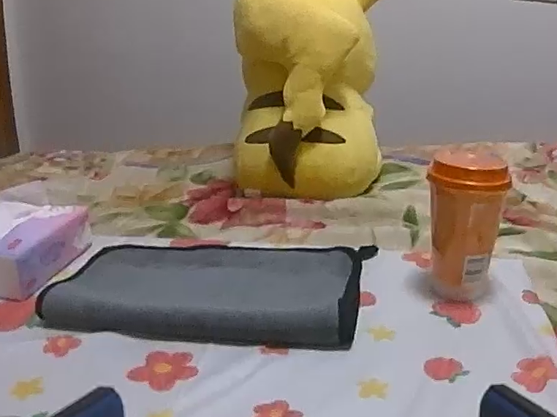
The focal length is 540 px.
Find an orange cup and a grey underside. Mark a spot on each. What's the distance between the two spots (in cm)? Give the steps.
Orange cup: at (470, 181), depth ≈ 46.4 cm
Grey underside: at (247, 296), depth ≈ 50.2 cm
Difference across the image ≈ 22.6 cm
Depth difference = 50.2 - 46.4 = 3.8 cm
Distance = √(difference across the image² + depth difference²) = √(22.6² + 3.8²) = 22.9 cm
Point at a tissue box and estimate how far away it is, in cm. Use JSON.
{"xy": [11, 267], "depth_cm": 50.6}
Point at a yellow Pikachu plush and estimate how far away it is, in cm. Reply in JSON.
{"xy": [308, 142], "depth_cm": 80.3}
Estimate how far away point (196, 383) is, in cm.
40.1
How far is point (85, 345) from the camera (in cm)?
44.5
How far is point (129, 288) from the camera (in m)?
0.51
